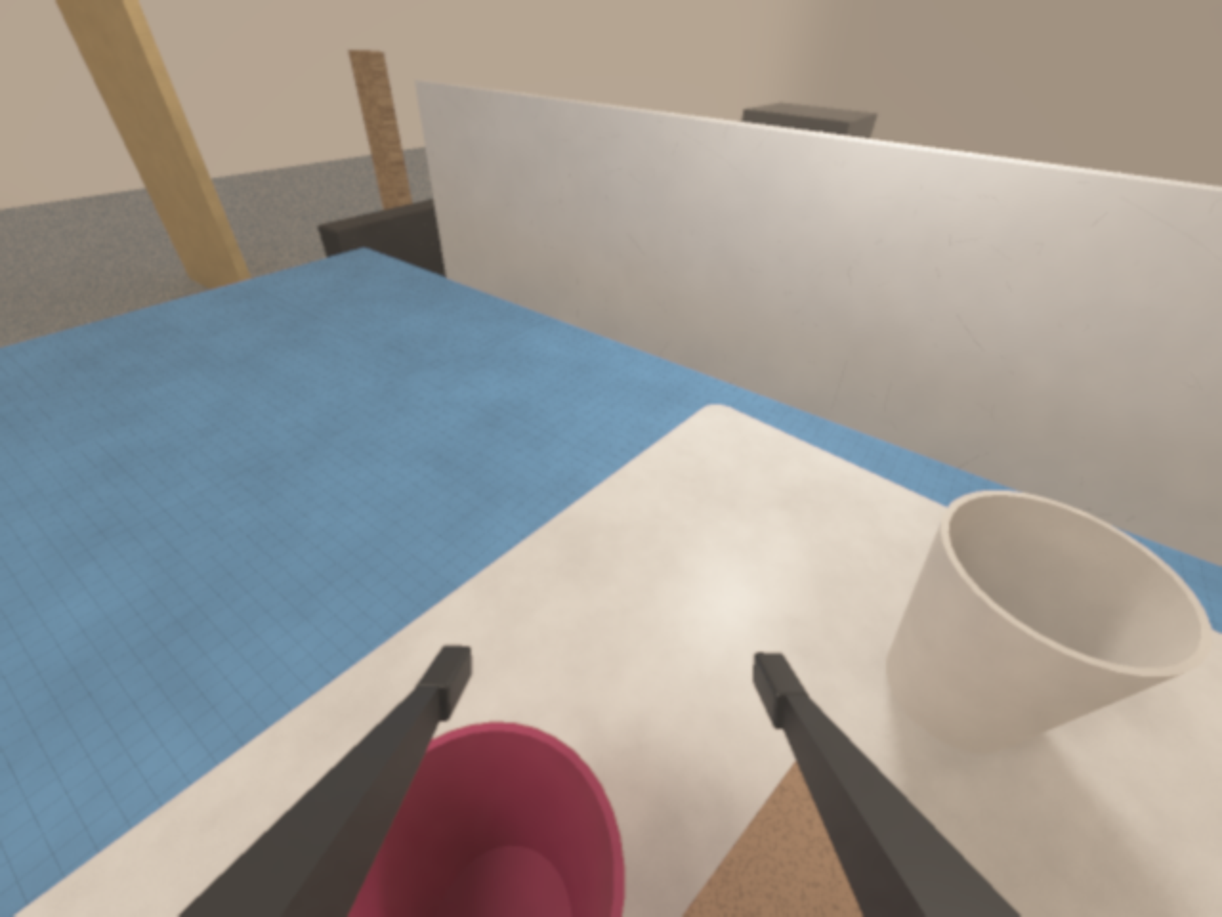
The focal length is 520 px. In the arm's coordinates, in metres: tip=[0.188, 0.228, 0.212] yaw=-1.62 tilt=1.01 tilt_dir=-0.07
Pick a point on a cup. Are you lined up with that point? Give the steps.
Cup: pixel (499, 833)
Where the gripper would land, going straight down: (598, 834)
Error right in the picture ≈ -0.039 m
Error up in the picture ≈ -0.005 m
Picture right, in the arm's axes = (cos(yaw), sin(yaw)) = (cos(-1.62), sin(-1.62)) = (-0.049, -0.999)
Picture up, in the arm's axes = (-sin(yaw), cos(yaw)) = (0.999, -0.049)
Move = error right × picture right + error up × picture up = -0.039 × (-0.049, -0.999) + (-0.005) × (0.999, -0.049) = (-0.003, 0.039) m
Target = tip + move = (0.188, 0.228) + (-0.003, 0.039) = (0.185, 0.267) m
Distance to move = √((-0.003)² + 0.039²) = 0.039 m
Lined up (within 0.02 m)? 0.039 ≥ 0.02, so no
